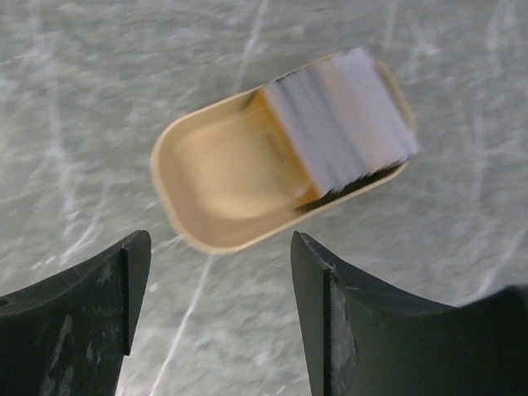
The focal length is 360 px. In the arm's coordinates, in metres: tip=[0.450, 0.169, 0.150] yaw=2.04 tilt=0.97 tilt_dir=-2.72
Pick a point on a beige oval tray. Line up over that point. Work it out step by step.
Beige oval tray: at (213, 172)
Going straight down, the gripper lands at: (215, 237)
Error right in the image: about -0.001 m
Error up in the image: about 0.052 m
Image right, in the arm's axes = (cos(yaw), sin(yaw)) = (cos(2.04), sin(2.04)) = (-0.452, 0.892)
Image up, in the arm's axes = (-sin(yaw), cos(yaw)) = (-0.892, -0.452)
Move = error right * image right + error up * image up = -0.001 * (-0.452, 0.892) + 0.052 * (-0.892, -0.452) = (-0.046, -0.024) m
New position = tip + move = (0.450, 0.169) + (-0.046, -0.024) = (0.404, 0.145) m
Distance to move = sqrt((-0.046)^2 + (-0.024)^2) = 0.052 m
Lined up before the move (within 0.02 m)? 0.052 >= 0.02, so no
